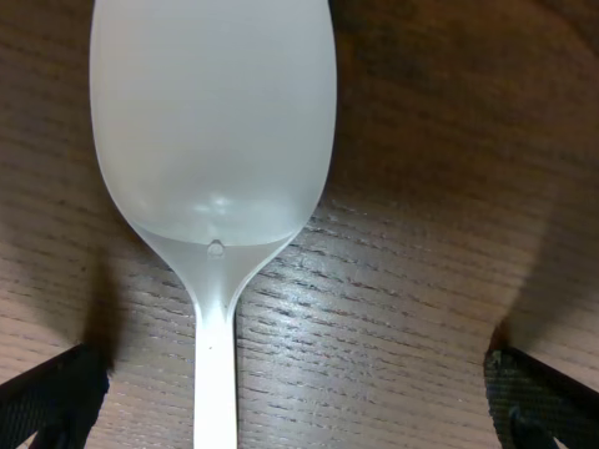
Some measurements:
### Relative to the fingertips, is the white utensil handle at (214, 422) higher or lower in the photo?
In the photo, the white utensil handle at (214, 422) appears lower than the fingertips.

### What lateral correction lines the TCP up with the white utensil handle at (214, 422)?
1.9cm to the left or so.

